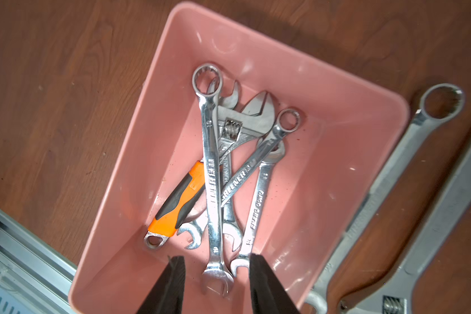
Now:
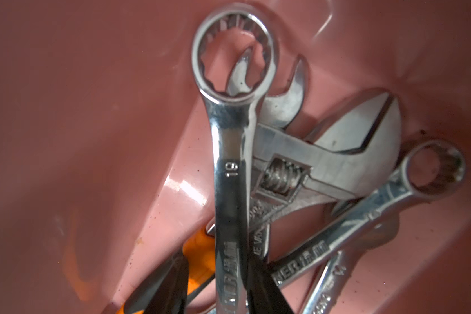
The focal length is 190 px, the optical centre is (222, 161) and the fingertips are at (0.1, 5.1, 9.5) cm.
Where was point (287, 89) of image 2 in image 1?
[232, 93]
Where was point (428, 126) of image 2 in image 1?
[289, 104]
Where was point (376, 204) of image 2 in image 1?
[271, 139]
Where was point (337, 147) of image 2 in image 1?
[250, 113]
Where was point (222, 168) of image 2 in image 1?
[205, 124]
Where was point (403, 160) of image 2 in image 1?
[277, 117]
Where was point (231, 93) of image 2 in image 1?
[208, 93]
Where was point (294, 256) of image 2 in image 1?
[242, 168]
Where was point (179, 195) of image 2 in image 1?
[185, 149]
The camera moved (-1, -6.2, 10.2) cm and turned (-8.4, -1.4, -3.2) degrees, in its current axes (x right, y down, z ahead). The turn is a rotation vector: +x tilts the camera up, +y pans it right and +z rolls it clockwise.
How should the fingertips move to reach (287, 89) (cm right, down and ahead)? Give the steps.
Same point in image 1: (232, 93)
Lens distortion: small
Without the rotation = (232, 93) rotated by (8.4, 1.4, 3.2) degrees = (242, 60)
Shift in x = 242 - 287 = -45 px
Pixels from centre = 242 - 222 = 20 px
Depth = (focal length · move right - pixels from centre · move ahead) / shift = (190 · (-1) - 20 · 10.2) / (-45) = (-190 - 204) / (-45) = -394 / (-45) = 8.8 cm
Right of the camera ≈ 3.0 cm
Down from the camera ≈ -3.1 cm
Offset = (right, down, depth) - fingertips = (3.0, -3.1, 8.8) - (0.1, 5.1, 9.5) = (2.9, -8.2, -0.7) cm
Would the fingertips close on that exact spot? no
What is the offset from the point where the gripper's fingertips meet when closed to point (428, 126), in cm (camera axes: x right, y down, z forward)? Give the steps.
Same point in image 1: (289, 104)
Lens distortion: small
Without the rotation = (289, 104) rotated by (8.4, 1.4, 3.2) degrees = (302, 76)
Shift in x = 302 - 428 = -126 px
Pixels from centre = 302 - 222 = 80 px
Depth = (focal length · move right - pixels from centre · move ahead) / shift = (190 · (-1) - 80 · 10.2) / (-126) = (-190 - 816) / (-126) = -1006 / (-126) = 8.0 cm
Right of the camera = (x - centre x) · depth / focal length = (428 - 222) · 8.0 / 190 = 8.7 cm
Down from the camera = (y - centre y) · depth / focal length = (126 - 161) · 8.0 / 190 = -1.5 cm
Offset = (right, down, depth) - fingertips = (8.7, -1.5, 8.0) - (0.1, 5.1, 9.5) = (8.6, -6.6, -1.5) cm
Would the fingertips close on that exact spot? no
